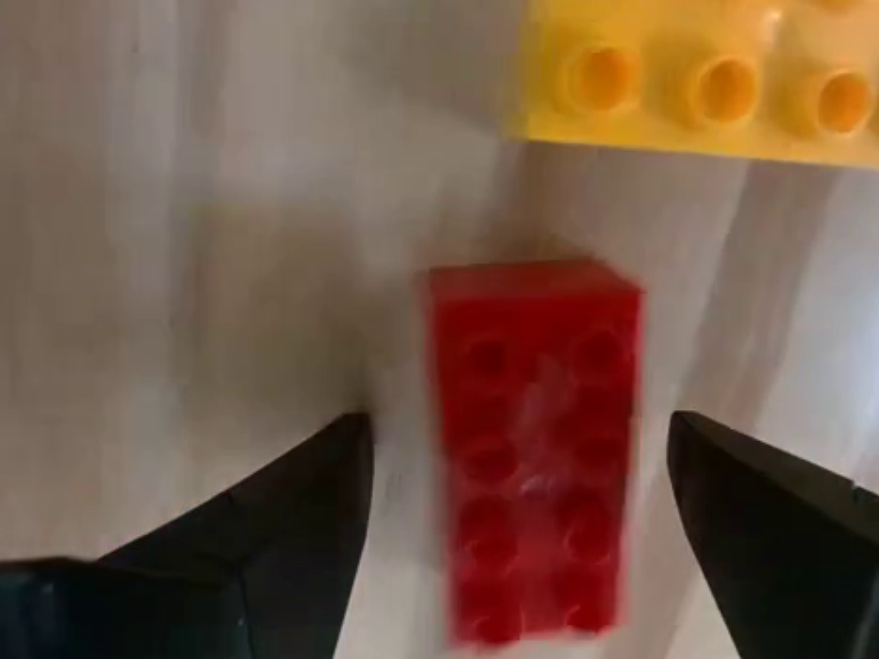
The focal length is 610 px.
Q: With pixel x growing to the right, is the x of the red block at x=533, y=445 minus the x of the yellow block at x=759, y=74 positive or negative?
A: Negative
Q: Suppose the image is cut down the middle and the two halves trade places. Would the yellow block at x=759, y=74 then sit in the right-hand half?
A: No
